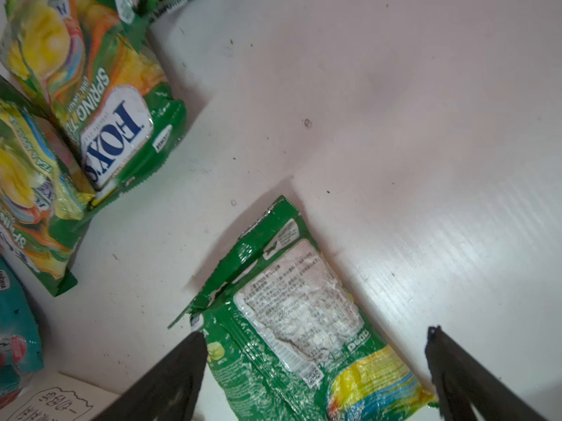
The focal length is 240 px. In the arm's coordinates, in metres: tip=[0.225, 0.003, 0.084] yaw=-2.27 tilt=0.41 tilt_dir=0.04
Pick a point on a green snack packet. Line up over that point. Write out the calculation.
Green snack packet: pixel (76, 54)
Going straight down, the gripper lands at: (336, 277)
Offset right in the image ≈ -0.175 m
Offset up in the image ≈ 0.136 m
Image right, in the arm's axes = (cos(yaw), sin(yaw)) = (cos(-2.27), sin(-2.27)) = (-0.644, -0.765)
Image up, in the arm's axes = (-sin(yaw), cos(yaw)) = (0.765, -0.644)
Move = offset right × image right + offset up × image up = -0.175 × (-0.644, -0.765) + 0.136 × (0.765, -0.644) = (0.217, 0.046) m
New position = tip + move = (0.225, 0.003) + (0.217, 0.046) = (0.442, 0.049) m
Distance to move = √(0.217² + 0.046²) = 0.222 m
Lined up to begin with (within 0.02 m)? 0.222 ≥ 0.02, so no
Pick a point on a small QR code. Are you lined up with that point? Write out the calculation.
Small QR code: pixel (313, 374)
Going straight down, the gripper lands at: (336, 277)
Offset right in the image ≈ -0.011 m
Offset up in the image ≈ -0.054 m
Image right, in the arm's axes = (cos(yaw), sin(yaw)) = (cos(-2.27), sin(-2.27)) = (-0.644, -0.765)
Image up, in the arm's axes = (-sin(yaw), cos(yaw)) = (0.765, -0.644)
Move = offset right × image right + offset up × image up = -0.011 × (-0.644, -0.765) + (-0.054) × (0.765, -0.644) = (-0.034, 0.043) m
New position = tip + move = (0.225, 0.003) + (-0.034, 0.043) = (0.191, 0.046) m
Distance to move = √((-0.034)² + 0.043²) = 0.055 m
Lined up (within 0.02 m)? 0.055 ≥ 0.02, so no
